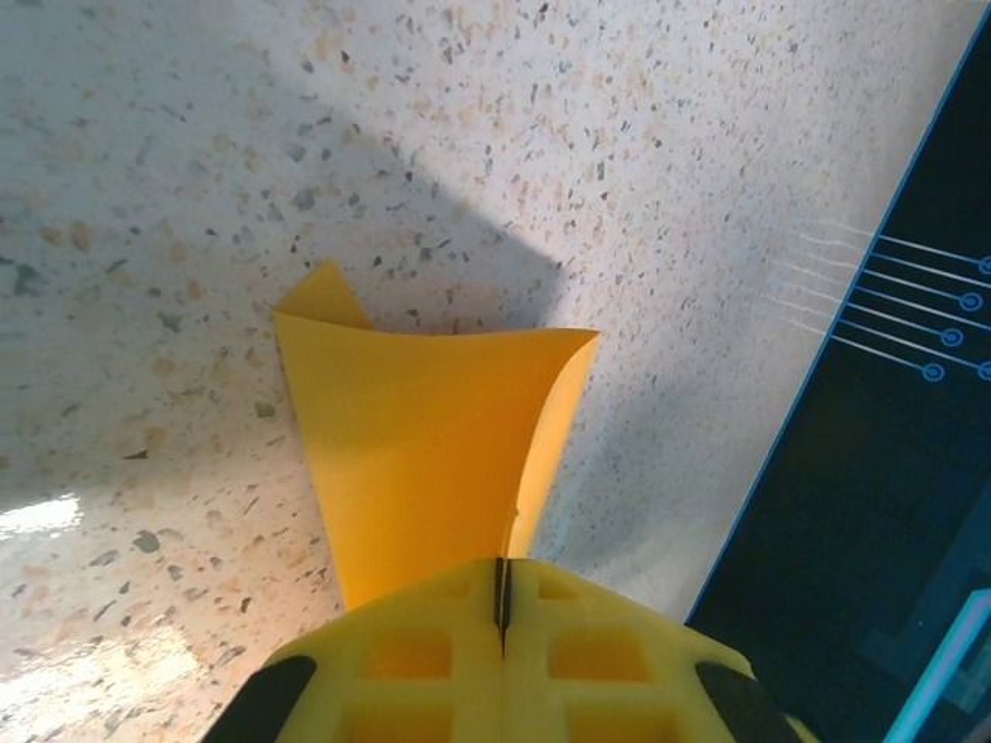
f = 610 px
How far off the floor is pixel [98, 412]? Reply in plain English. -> Pixel [98, 412] is 0.0 cm above the floor.
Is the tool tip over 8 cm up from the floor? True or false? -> false
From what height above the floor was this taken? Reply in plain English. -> The lens's height over the floor is 8.0 cm.
